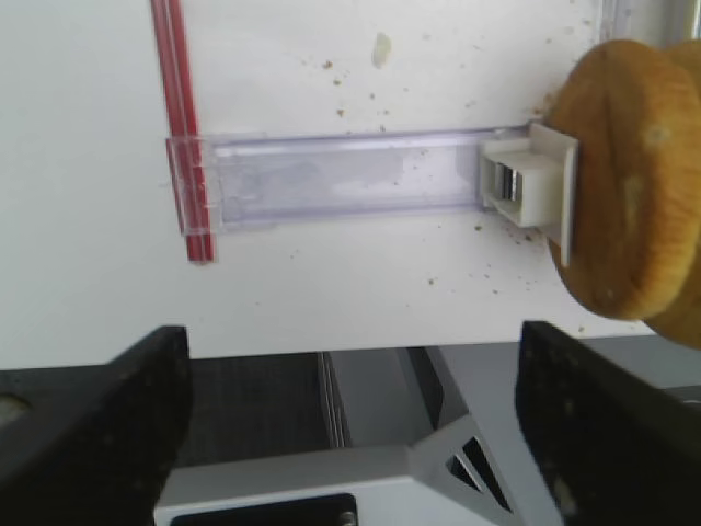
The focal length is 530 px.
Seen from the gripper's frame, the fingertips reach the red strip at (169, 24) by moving 6.6 cm to the left, 7.1 cm up and 10.8 cm forward.
